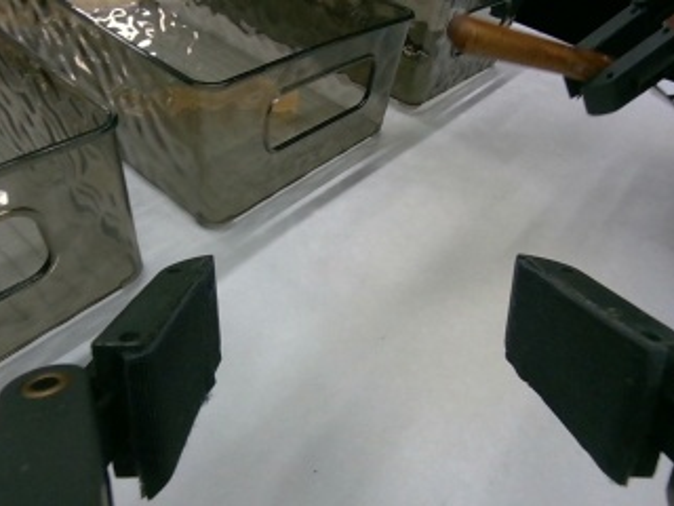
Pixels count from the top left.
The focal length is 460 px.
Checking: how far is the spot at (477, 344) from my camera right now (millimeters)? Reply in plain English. The z-distance from the camera to the spot at (477, 344) is 204 mm.
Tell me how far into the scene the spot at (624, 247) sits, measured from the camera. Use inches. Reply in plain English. The spot at (624, 247) sits 10.5 in from the camera.
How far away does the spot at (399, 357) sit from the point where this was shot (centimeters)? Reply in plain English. The spot at (399, 357) has a depth from the camera of 19.3 cm.
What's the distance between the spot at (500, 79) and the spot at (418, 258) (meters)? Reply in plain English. The spot at (500, 79) and the spot at (418, 258) are 0.247 m apart.
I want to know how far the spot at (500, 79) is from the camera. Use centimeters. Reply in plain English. Looking through the camera, the spot at (500, 79) is about 40.0 cm away.
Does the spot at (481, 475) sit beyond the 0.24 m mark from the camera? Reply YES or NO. NO
